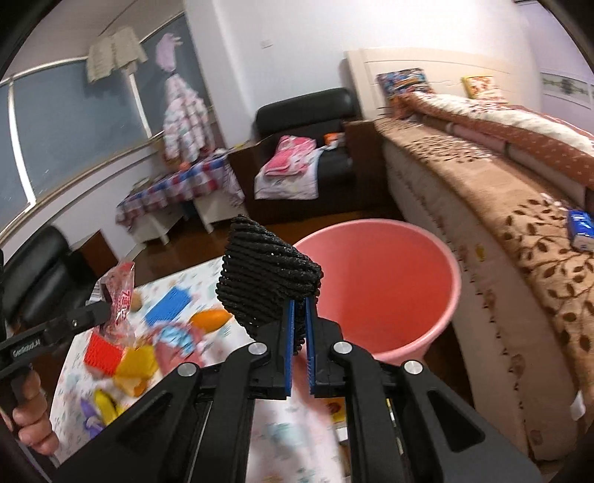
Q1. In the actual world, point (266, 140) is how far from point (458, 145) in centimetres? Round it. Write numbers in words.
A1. One hundred twenty-six centimetres

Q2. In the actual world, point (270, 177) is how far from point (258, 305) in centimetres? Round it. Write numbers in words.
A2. One hundred twenty-four centimetres

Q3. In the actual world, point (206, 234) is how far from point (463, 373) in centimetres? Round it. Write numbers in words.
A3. One hundred eighty-two centimetres

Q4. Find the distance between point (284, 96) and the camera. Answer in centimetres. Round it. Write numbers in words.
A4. One hundred sixty-six centimetres

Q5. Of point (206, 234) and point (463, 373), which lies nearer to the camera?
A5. Point (463, 373)

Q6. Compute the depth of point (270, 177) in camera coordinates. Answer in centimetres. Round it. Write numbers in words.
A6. One hundred thirty centimetres

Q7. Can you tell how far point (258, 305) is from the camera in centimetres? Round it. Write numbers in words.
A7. Fourteen centimetres

